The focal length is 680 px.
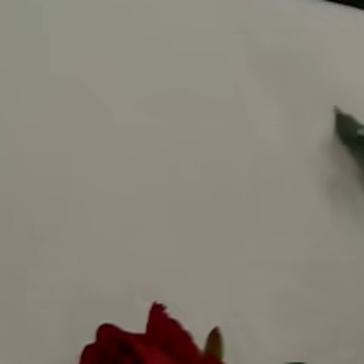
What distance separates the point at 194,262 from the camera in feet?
1.396

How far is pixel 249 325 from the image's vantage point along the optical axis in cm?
41.6

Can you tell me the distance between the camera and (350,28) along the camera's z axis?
2.532 feet

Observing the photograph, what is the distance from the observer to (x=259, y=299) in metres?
0.435

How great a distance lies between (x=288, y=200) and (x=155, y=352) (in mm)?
248

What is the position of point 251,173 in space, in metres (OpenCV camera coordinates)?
(0.052, -0.005, 0.512)

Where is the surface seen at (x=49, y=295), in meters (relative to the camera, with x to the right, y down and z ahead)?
(-0.070, 0.061, 0.357)

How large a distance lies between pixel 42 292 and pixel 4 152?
93mm

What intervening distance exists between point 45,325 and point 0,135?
0.410ft

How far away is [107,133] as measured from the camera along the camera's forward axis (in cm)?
45.9

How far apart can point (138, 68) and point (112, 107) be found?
0.187 ft

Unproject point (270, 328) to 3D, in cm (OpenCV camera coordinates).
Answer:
(5.6, 9.4, 42.3)

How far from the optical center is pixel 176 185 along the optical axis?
1.515 feet

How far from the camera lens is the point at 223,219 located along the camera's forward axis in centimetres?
46.4

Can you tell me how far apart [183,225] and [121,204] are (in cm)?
4.4

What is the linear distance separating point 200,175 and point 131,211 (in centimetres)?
7.4

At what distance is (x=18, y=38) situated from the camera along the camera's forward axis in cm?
47.1

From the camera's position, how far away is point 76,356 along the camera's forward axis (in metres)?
0.343
